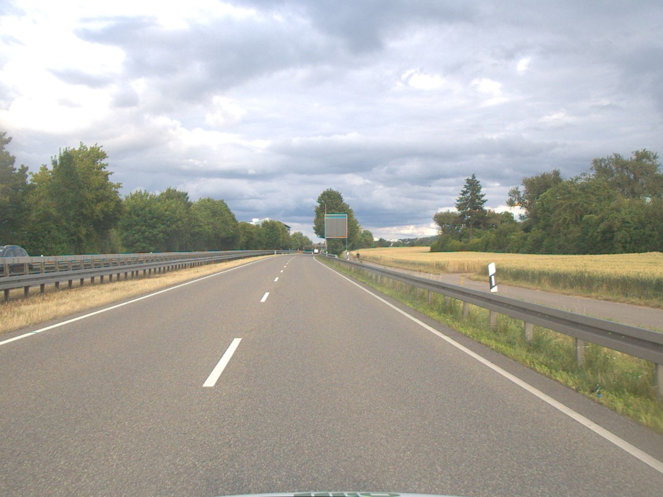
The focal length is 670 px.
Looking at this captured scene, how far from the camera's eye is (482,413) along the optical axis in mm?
6335

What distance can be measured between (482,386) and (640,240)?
7205cm

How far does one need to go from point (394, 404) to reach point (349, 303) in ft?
40.8

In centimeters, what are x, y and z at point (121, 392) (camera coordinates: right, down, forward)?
(-224, 146, 710)

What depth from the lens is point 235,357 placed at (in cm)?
947

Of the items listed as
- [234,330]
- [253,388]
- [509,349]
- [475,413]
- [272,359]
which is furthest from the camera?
[234,330]

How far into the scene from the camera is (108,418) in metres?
5.94

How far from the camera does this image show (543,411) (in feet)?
21.3

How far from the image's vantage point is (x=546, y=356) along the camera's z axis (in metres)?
9.35

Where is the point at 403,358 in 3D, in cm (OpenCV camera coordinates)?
(101, 148, 948)

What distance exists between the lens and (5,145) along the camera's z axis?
46143 mm

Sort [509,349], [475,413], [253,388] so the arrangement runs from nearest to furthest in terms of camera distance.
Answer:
[475,413]
[253,388]
[509,349]

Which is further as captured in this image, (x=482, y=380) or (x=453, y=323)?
(x=453, y=323)

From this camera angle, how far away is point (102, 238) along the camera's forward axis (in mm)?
69383

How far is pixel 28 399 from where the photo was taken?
6645mm

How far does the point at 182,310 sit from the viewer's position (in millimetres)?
16502

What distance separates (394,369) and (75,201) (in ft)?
177

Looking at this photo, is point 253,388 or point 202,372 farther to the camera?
point 202,372

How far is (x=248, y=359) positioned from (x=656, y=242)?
68.9 meters

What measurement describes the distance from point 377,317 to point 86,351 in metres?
7.24

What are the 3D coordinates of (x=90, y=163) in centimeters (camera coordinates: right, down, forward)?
(-2259, -761, 6203)

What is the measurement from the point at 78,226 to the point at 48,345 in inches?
2162

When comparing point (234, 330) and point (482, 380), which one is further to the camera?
point (234, 330)
